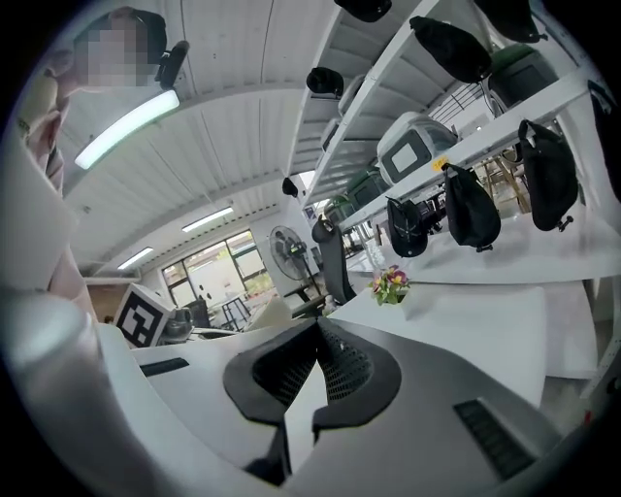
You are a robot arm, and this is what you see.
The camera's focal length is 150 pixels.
Of the two, the point at (329,237) and the point at (372,301), the farther is the point at (329,237).
In camera coordinates, the point at (236,303) has a depth of 10.1 feet.
As far as I can tell, the point at (224,232) is 13.2 feet from the camera.
The distance of the point at (230,237) from the point at (372,301) is about 14.9 feet.
The camera is separated from the point at (400,253) by 1.9 feet.
The point at (234,214) appears at a camera distance of 12.5 feet.
The distance from the camera to the point at (230,237) is 13.3 feet.
